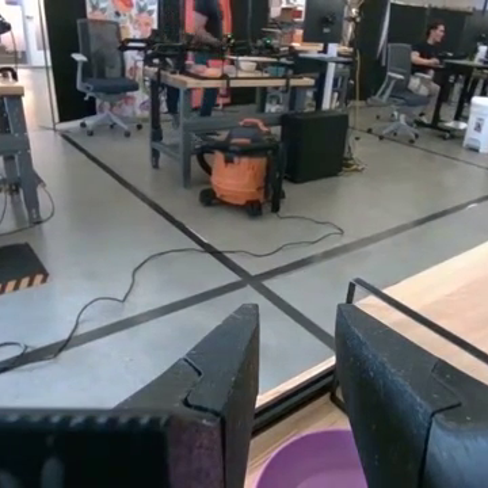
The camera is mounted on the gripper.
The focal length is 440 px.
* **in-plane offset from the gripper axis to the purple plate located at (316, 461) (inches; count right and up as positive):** [2, -12]
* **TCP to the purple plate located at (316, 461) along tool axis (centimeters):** 26
